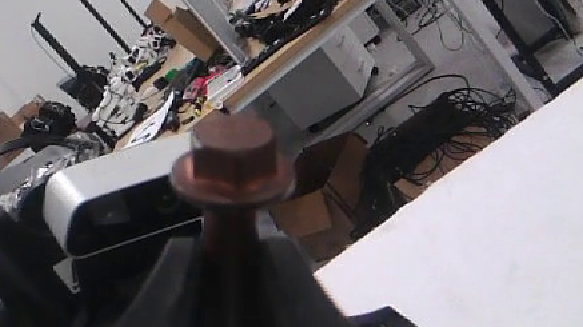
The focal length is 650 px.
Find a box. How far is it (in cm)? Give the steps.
Location: (178, 23)
Opposite edges: (152, 1), (214, 51)
Apparent size = sqrt((214 - 152)^2 + (51 - 1)^2) = 80 px
True size: about 28.2 cm
Distance = focal length * true size / apparent size = 650 * 28.2 / 80 = 229.1 cm
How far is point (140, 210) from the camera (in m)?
0.220
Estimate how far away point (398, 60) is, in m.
3.335
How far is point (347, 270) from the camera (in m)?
0.735
